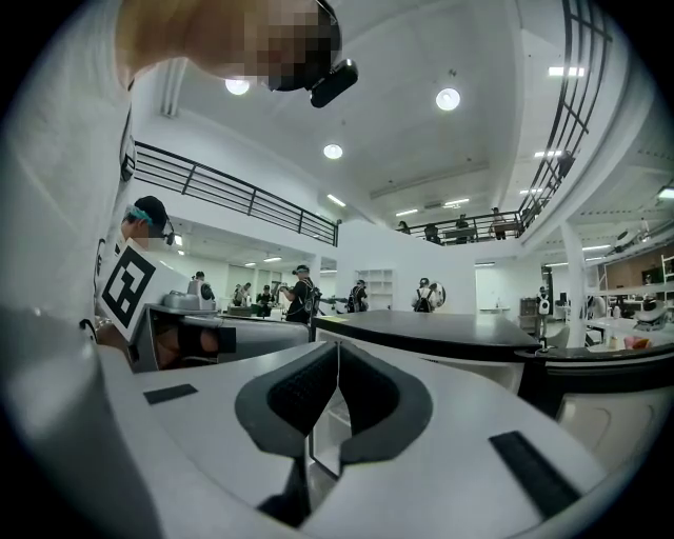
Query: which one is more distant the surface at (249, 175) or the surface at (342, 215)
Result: the surface at (342, 215)
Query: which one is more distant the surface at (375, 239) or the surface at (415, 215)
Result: the surface at (415, 215)
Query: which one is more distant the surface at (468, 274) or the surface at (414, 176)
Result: the surface at (414, 176)
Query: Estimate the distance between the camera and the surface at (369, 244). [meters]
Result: ~4.54m
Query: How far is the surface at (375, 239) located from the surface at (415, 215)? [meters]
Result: ~3.18m
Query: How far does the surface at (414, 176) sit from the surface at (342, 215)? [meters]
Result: ~3.03m
